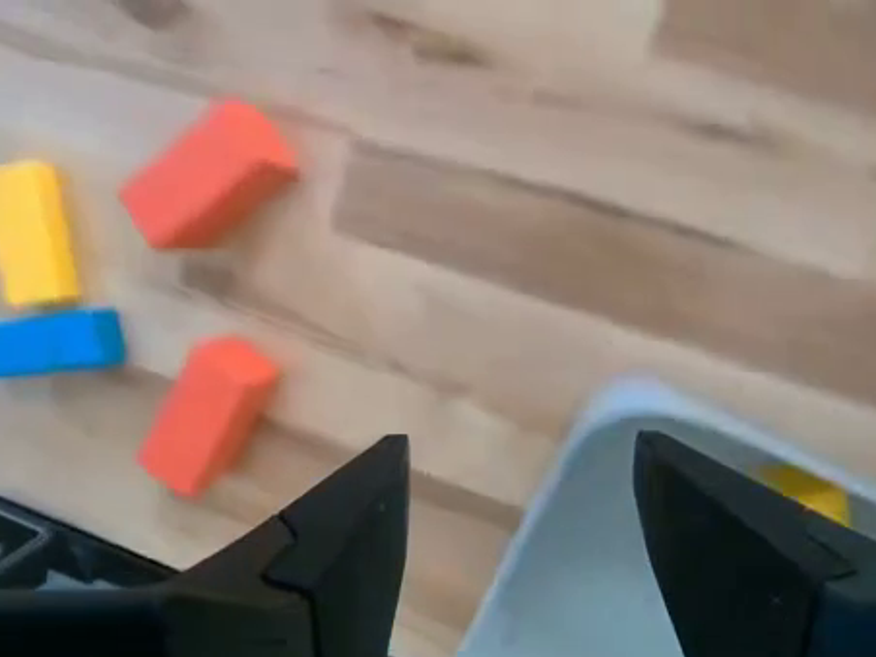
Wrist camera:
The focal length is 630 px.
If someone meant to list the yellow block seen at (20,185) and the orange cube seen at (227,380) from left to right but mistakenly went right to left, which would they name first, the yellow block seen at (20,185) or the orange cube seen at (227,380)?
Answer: the orange cube
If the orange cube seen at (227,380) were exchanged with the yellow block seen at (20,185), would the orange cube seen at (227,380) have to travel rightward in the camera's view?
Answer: no
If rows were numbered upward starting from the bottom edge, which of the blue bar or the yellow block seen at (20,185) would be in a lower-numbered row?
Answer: the blue bar
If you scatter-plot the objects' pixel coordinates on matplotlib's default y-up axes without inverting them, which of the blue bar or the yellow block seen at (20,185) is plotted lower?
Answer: the yellow block
